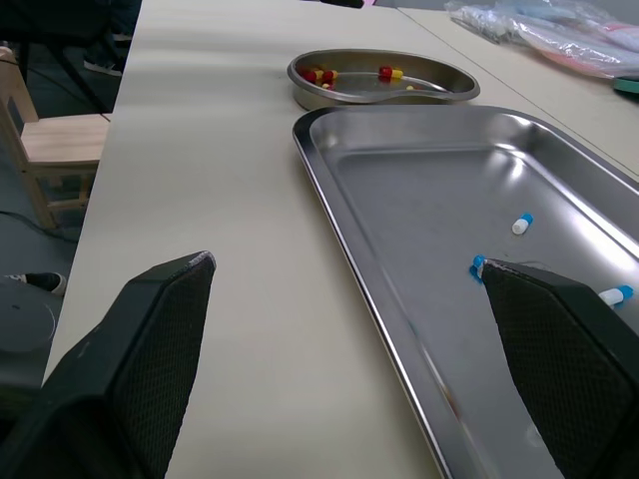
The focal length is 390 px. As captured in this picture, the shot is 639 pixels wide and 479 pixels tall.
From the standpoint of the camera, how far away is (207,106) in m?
0.315

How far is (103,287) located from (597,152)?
39.2 centimetres

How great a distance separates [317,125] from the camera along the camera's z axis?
0.871 ft

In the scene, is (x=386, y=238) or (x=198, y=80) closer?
(x=386, y=238)

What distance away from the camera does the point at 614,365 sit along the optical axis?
58mm

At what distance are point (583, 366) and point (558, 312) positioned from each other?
1.0 centimetres

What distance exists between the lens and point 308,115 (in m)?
0.268

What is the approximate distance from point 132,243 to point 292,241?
0.263 ft

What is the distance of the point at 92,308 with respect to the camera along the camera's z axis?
163 mm

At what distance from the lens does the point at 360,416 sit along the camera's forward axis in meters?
0.142

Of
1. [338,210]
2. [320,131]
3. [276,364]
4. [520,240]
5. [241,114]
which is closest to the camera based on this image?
[276,364]

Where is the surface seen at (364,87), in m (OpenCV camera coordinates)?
(0.044, -0.151, 0.379)

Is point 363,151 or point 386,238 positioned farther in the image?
point 363,151

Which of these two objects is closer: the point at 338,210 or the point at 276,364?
the point at 276,364

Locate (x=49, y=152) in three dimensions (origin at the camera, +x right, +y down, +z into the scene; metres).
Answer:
(-0.754, -0.248, 1.072)

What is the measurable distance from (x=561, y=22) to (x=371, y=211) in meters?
0.596

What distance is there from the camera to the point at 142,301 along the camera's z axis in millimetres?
69

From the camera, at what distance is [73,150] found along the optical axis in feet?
3.590

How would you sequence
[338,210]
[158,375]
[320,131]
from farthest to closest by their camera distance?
1. [320,131]
2. [338,210]
3. [158,375]

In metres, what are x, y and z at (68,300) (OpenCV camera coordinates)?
(-0.107, 0.025, 0.165)

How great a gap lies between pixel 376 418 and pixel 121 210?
169 millimetres

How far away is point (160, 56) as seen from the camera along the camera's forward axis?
0.384 m

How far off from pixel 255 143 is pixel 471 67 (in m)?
0.341
